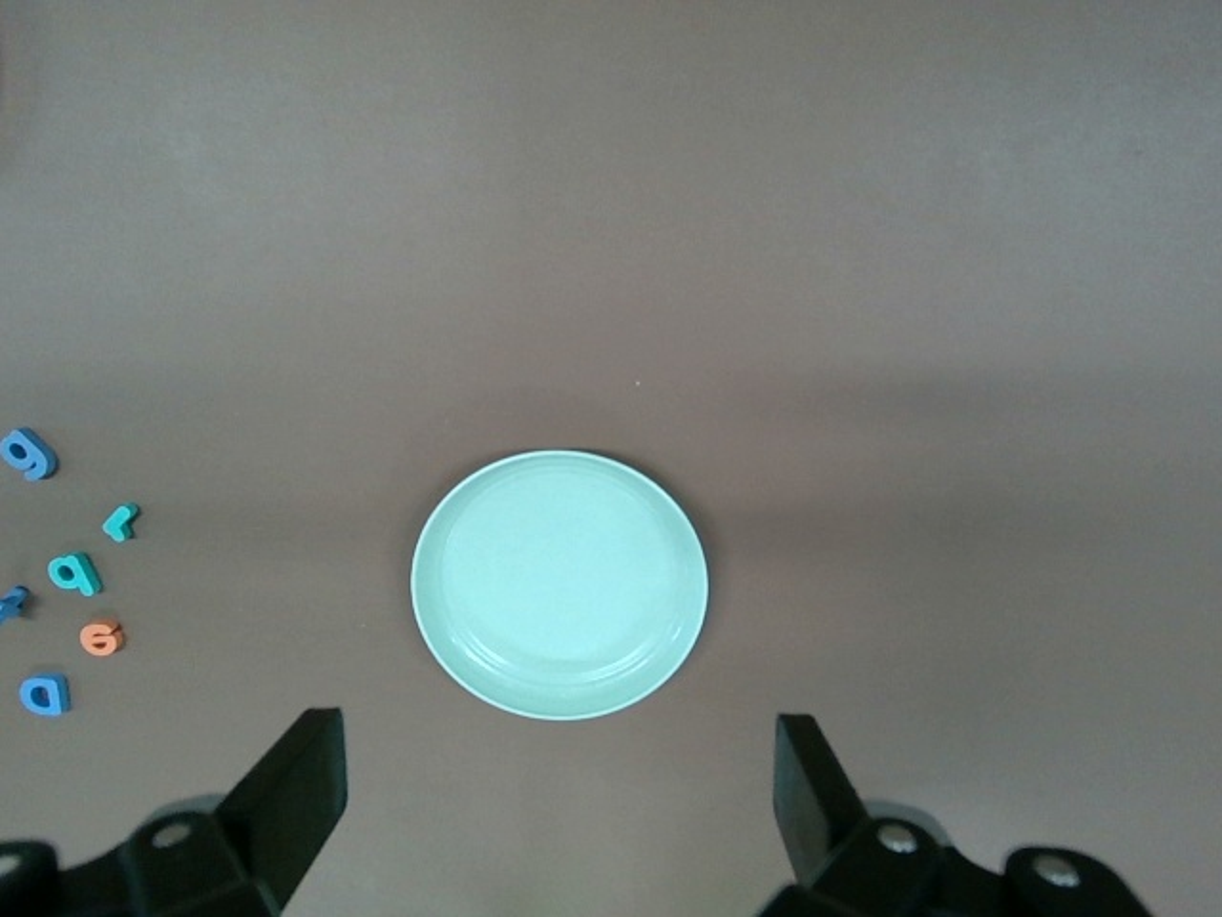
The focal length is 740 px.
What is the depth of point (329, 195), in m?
0.45
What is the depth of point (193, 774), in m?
0.57
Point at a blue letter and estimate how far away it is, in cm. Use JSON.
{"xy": [23, 447], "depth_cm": 48.6}
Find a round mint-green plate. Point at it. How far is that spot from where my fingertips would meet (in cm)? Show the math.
Where the fingertips would meet: pixel (567, 730), depth ≈ 16.4 cm
Round mint-green plate: pixel (558, 568), depth ≈ 51.4 cm
Ahead = object depth − fingertip depth = 51.4 − 16.4 = 35.0 cm
Right of the fingertips ≈ -2.9 cm
Down from the fingertips ≈ 1.4 cm
Total distance = √(ahead² + right² + down²) = √(35.0² + (-2.9)² + 1.4²) = 35.1 cm
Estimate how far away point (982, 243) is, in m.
0.46
